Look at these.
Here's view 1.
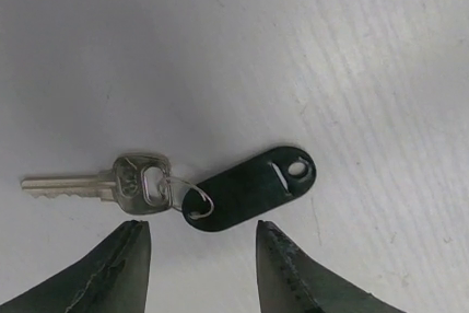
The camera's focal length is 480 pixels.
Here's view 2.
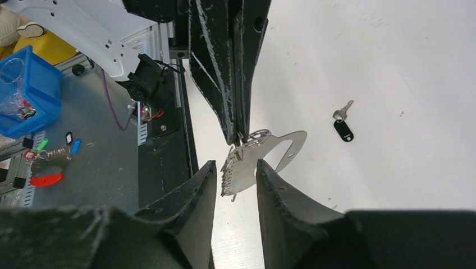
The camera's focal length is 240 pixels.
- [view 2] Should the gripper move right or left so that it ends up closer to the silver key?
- right
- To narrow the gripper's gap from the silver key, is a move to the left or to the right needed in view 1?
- left
